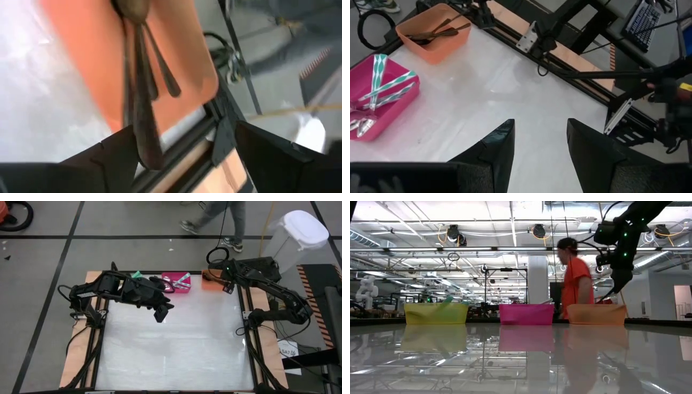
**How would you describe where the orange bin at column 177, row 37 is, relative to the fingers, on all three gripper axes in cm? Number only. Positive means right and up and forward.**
-0.4, +5.0, +13.2

